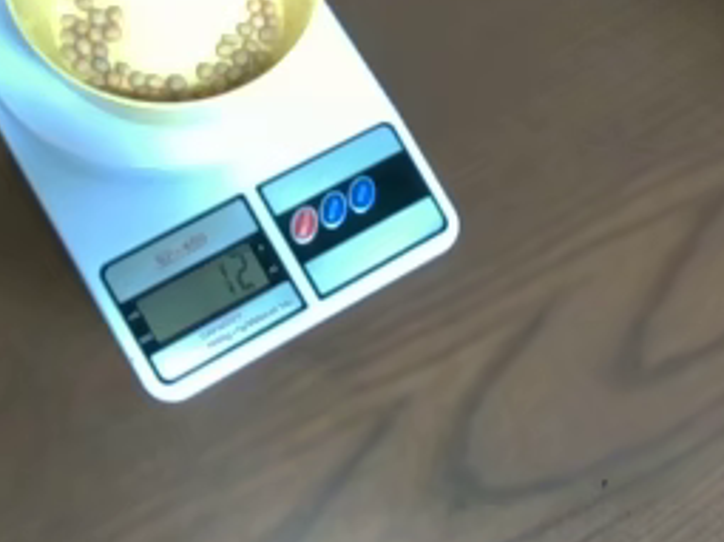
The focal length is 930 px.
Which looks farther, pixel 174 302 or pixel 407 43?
pixel 407 43

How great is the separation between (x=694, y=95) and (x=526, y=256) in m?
0.128

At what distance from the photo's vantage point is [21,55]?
0.360m

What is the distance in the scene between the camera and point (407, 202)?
400 millimetres

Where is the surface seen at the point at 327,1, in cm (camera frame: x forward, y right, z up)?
(44.4, -1.6, 12.9)

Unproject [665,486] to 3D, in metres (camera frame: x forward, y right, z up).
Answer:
(0.399, 0.132, -0.094)

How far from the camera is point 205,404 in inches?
14.96

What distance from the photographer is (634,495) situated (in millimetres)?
396

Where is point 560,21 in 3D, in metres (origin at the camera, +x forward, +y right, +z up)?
(0.461, 0.099, 0.124)

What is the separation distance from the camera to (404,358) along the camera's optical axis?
398 millimetres

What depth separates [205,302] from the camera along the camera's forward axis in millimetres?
375

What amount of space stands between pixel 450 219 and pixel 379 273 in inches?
1.60

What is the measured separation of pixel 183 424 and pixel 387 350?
9.1 cm

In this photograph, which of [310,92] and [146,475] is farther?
[310,92]

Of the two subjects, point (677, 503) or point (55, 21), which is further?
point (677, 503)

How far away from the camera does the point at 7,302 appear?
0.380m

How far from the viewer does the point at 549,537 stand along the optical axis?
1.262 ft

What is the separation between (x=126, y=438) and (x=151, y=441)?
10 mm

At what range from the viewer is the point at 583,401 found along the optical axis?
40.4 cm

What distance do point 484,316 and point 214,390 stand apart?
12.2 cm

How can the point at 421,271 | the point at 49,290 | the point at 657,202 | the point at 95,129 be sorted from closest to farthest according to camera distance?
the point at 95,129
the point at 49,290
the point at 421,271
the point at 657,202

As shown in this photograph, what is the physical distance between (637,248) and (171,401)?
0.730 ft

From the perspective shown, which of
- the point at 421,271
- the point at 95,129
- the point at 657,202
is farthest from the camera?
the point at 657,202
